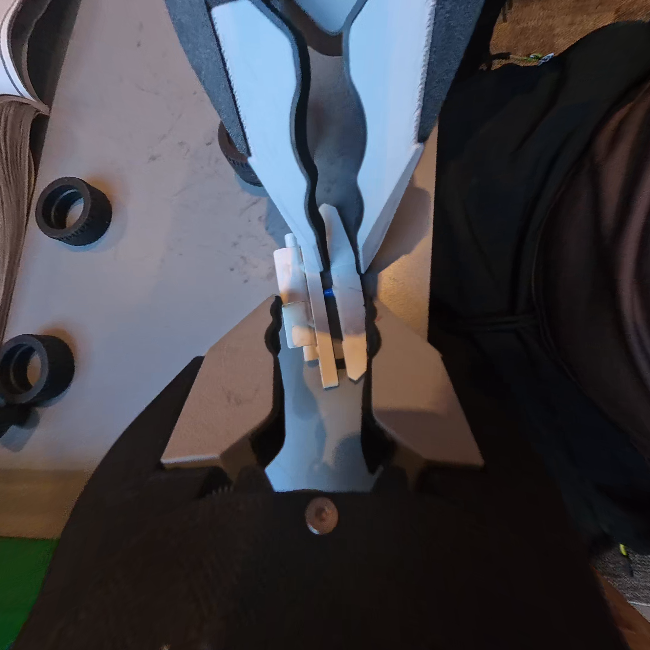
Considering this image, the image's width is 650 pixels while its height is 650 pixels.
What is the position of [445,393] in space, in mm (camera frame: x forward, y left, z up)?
(79, -35, -20)

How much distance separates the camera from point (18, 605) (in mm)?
114

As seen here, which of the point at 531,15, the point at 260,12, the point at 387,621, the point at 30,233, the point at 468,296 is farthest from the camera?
the point at 531,15

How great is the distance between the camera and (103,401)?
0.172 m

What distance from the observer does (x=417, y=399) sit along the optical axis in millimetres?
77

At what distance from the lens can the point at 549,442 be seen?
22.1 centimetres

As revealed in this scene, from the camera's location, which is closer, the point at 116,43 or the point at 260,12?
the point at 260,12

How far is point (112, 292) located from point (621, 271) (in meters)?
0.317

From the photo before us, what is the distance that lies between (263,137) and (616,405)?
271 millimetres

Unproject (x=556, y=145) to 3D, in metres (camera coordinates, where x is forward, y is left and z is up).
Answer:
(0.217, -0.184, 0.143)

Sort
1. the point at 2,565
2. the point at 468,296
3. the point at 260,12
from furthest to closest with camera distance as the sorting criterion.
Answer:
the point at 468,296
the point at 2,565
the point at 260,12

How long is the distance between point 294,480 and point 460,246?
235 mm

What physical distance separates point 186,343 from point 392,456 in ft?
0.475

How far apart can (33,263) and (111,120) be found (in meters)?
0.115

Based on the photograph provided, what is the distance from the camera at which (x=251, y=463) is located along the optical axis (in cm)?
6.9

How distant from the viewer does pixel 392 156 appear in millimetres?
102

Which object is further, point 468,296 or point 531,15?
point 531,15

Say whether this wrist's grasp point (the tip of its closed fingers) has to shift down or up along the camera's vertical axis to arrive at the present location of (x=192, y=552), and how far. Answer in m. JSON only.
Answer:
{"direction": "down", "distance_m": 0.053}

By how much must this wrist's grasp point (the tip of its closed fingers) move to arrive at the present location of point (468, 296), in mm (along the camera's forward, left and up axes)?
(105, -136, 12)

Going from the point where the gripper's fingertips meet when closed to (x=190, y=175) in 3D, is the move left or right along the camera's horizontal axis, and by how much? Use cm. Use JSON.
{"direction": "left", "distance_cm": 8.9}

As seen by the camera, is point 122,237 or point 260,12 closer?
point 260,12

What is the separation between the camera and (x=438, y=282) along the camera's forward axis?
0.269 m

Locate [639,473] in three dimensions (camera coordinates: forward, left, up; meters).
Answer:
(0.205, -0.236, -0.111)

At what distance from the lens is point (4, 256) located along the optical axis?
0.607ft

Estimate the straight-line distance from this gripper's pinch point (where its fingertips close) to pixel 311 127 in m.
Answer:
0.111

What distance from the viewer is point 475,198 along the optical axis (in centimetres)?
24.4

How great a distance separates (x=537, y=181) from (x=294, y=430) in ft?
0.893
